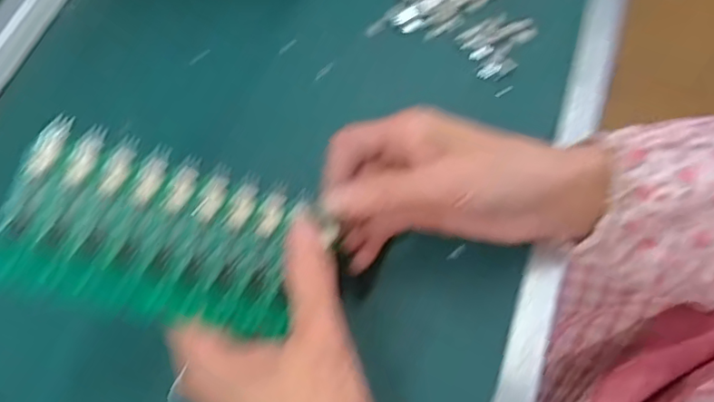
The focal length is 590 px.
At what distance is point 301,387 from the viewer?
241 millimetres

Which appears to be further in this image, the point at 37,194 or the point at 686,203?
the point at 686,203

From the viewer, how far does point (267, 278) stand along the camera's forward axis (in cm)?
26.6

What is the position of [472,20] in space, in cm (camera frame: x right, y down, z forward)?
(7.9, -12.4, 39.7)

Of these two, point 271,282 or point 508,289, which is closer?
point 271,282

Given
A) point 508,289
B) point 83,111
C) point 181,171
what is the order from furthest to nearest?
point 83,111, point 508,289, point 181,171

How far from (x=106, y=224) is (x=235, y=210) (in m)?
0.055

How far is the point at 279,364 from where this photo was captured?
241 mm

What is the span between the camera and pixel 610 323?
473 mm

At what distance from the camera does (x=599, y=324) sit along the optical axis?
0.475m

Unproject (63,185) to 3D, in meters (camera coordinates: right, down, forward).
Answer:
(-0.121, -0.006, 0.238)

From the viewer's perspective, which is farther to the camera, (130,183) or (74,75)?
(74,75)

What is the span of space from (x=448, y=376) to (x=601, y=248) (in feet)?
0.351

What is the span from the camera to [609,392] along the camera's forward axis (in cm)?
43.8

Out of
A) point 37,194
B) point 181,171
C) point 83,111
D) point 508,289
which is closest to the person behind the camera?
point 37,194

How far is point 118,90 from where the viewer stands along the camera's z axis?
412 mm

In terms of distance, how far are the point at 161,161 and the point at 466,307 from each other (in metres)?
0.185

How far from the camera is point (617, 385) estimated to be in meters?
0.439

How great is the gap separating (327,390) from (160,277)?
3.29 inches

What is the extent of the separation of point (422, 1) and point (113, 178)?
25.3cm

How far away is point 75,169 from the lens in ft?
0.793

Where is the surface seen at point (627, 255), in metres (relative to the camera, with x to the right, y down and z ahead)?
(0.143, 0.028, 0.315)

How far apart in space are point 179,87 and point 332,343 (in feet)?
0.842
